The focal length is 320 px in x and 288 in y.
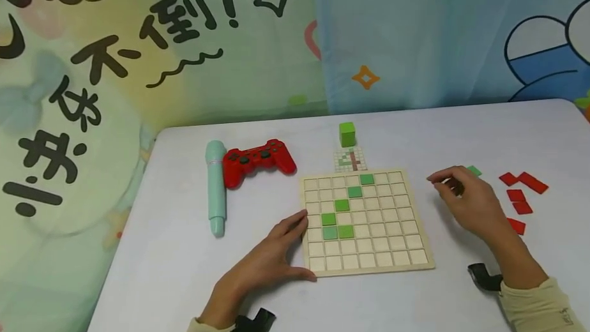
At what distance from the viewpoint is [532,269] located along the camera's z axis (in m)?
0.421

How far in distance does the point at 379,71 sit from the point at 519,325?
1.765 feet

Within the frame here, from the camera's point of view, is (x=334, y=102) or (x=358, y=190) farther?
(x=334, y=102)

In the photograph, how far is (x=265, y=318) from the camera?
518 millimetres

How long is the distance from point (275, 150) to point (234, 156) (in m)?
0.089

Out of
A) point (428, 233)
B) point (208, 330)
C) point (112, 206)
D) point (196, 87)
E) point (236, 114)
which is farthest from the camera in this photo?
point (236, 114)

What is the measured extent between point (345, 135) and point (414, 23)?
27.3cm

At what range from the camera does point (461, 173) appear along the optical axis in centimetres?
50.7

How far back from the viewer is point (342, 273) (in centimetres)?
55.2

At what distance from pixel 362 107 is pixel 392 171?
21.9 cm

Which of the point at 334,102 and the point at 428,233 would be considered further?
the point at 334,102

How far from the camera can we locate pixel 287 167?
0.671 metres

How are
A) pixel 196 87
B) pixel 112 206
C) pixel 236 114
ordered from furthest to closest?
pixel 236 114
pixel 196 87
pixel 112 206

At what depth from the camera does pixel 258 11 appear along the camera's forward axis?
22.05 inches

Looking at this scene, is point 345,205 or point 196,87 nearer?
point 345,205

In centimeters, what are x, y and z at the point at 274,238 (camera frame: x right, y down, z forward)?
(-3.4, 13.4, 54.3)

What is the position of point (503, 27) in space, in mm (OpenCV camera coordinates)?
(409, -301, 588)

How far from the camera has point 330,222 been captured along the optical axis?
60.4 centimetres

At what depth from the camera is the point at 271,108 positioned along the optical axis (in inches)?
31.91

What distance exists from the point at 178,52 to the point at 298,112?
32.2cm

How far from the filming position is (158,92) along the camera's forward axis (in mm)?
706

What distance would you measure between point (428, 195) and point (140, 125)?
0.638 m

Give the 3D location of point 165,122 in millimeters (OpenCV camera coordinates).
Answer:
(-318, -120, 776)
